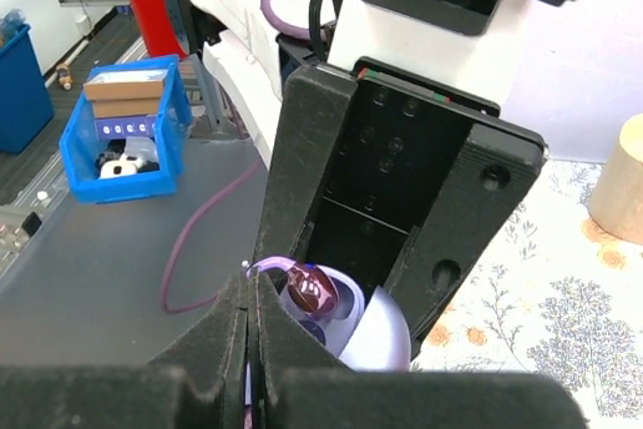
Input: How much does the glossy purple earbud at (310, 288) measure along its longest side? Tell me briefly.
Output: close to 0.7 inches
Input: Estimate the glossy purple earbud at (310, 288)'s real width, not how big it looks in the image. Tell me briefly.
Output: I'd put it at 0.5 inches.
